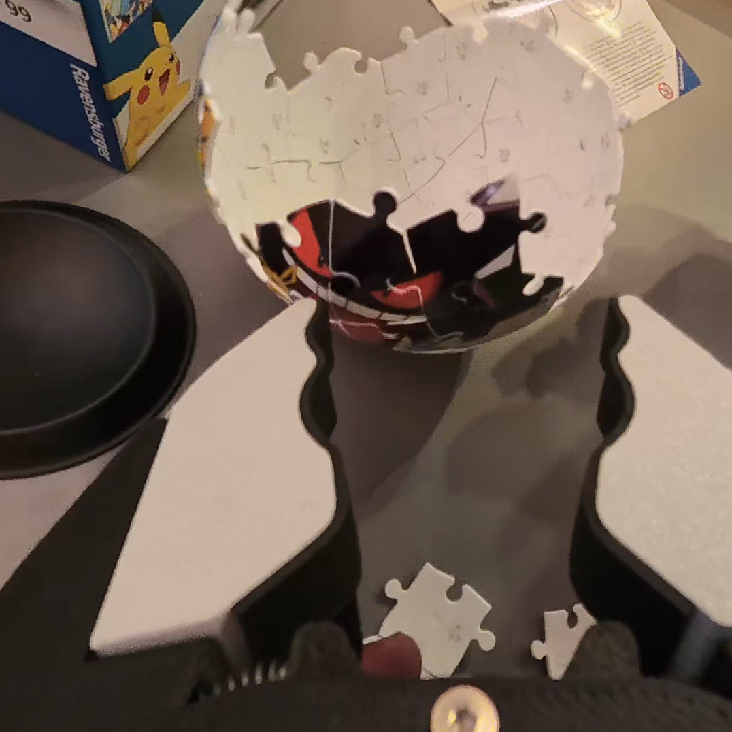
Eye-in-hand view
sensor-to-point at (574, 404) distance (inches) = 9
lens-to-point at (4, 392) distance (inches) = 7
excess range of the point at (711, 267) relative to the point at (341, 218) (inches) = 5
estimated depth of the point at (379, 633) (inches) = 7
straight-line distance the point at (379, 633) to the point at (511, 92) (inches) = 8
